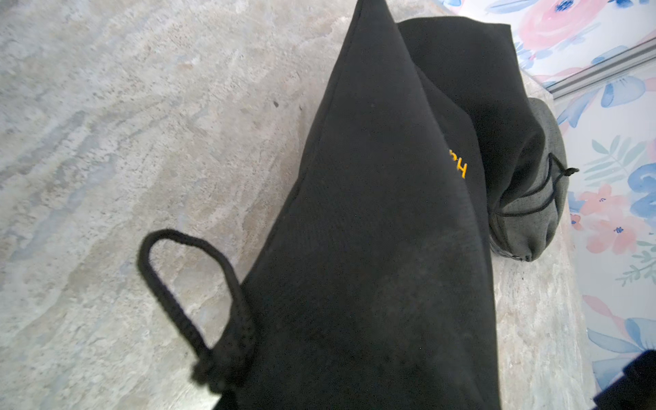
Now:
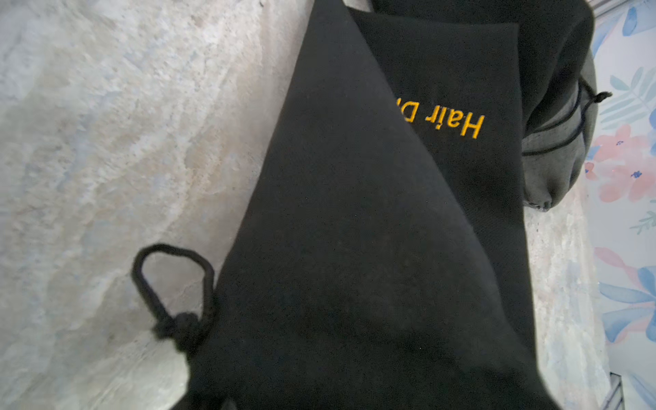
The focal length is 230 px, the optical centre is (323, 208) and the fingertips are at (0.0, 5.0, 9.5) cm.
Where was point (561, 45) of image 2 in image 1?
[520, 149]
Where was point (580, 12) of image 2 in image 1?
[532, 129]
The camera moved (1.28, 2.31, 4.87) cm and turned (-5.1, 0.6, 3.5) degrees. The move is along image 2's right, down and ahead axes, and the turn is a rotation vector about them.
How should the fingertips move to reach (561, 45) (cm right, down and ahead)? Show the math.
In image 1: (520, 149)
Lens distortion: small
With the camera's turn undone = (520, 149) rotated by (5.1, -0.6, -3.5) degrees = (517, 115)
Shift in y = 115 - 45 = 70 px
Pixels from centre = 115 - 208 = -93 px
Depth = (focal length × move down - pixels from centre × move ahead) / shift = (230 × 2.31 - (-93) × 4.87) / 70 = (531.3 - (-452.91)) / 70 = 984.21 / 70 = 14.1 cm
Right of the camera ≈ 14.7 cm
Down from the camera ≈ -9.4 cm
From the fingertips = (right, down, depth) - fingertips = (14.7, -9.4, 14.1) - (0.0, 5.0, 9.5) = (14.7, -14.4, 4.6) cm
Between the fingers? no
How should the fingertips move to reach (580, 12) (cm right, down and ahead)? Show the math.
In image 1: (532, 129)
Lens distortion: small
With the camera's turn undone = (532, 129) rotated by (5.1, -0.6, -3.5) degrees = (529, 93)
Shift in y = 93 - 12 = 81 px
Pixels from centre = 93 - 208 = -115 px
Depth = (focal length × move down - pixels from centre × move ahead) / shift = (230 × 2.31 - (-115) × 4.87) / 81 = (531.3 - (-560.05)) / 81 = 1091.35 / 81 = 13.5 cm
Right of the camera ≈ 15.1 cm
Down from the camera ≈ -10.8 cm
From the fingertips = (right, down, depth) - fingertips = (15.1, -10.8, 13.5) - (0.0, 5.0, 9.5) = (15.1, -15.8, 4.0) cm
Between the fingers? no
